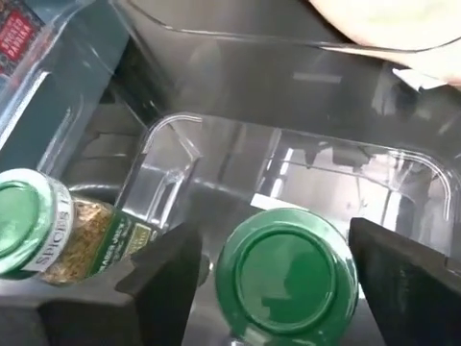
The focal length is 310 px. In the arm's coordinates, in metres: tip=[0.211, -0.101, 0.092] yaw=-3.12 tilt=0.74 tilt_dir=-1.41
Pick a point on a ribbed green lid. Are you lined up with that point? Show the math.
Ribbed green lid: at (286, 275)
Spot straight below the gripper: (277, 230)
Offset right in the image ≈ 0.003 m
Offset up in the image ≈ -0.016 m
Image right, in the arm's axes = (cos(yaw), sin(yaw)) = (cos(-3.12), sin(-3.12)) = (-1.000, -0.022)
Image up, in the arm's axes = (-sin(yaw), cos(yaw)) = (0.022, -1.000)
Move = offset right × image right + offset up × image up = 0.003 × (-1.000, -0.022) + (-0.016) × (0.022, -1.000) = (-0.003, 0.016) m
Target = tip + move = (0.211, -0.101) + (-0.003, 0.016) = (0.208, -0.085) m
Distance to move = √((-0.003)² + 0.016²) = 0.016 m
Lined up (within 0.02 m)? 0.016 < 0.02, so yes
